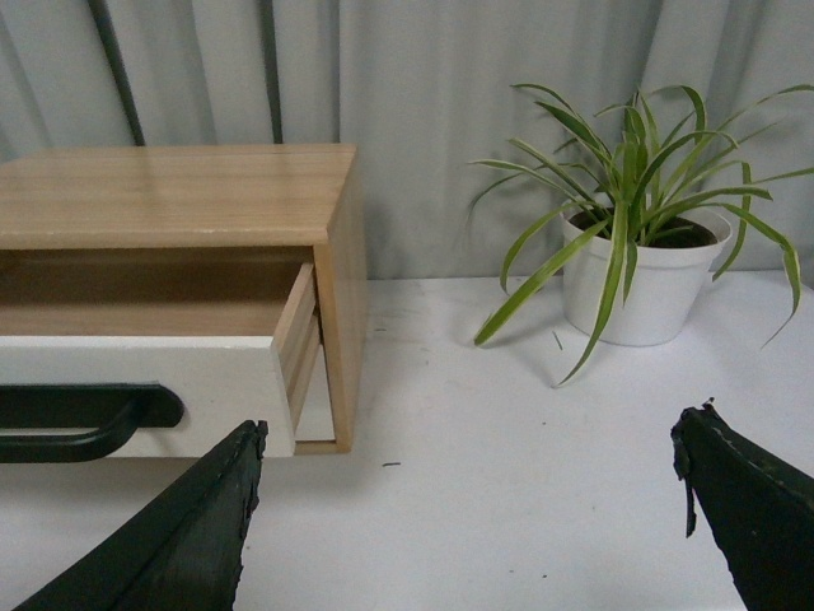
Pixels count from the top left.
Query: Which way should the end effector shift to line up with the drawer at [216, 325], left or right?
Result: Left, judging by the image.
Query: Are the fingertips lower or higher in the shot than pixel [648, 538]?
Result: The fingertips are higher in the shot.
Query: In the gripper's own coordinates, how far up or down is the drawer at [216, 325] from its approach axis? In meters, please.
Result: It's 0.129 meters down in the gripper's frame.
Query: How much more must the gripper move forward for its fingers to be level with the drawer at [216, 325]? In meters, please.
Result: Still 0.247 meters.
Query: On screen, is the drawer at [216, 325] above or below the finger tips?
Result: In the photo, the drawer at [216, 325] is above the finger tips.
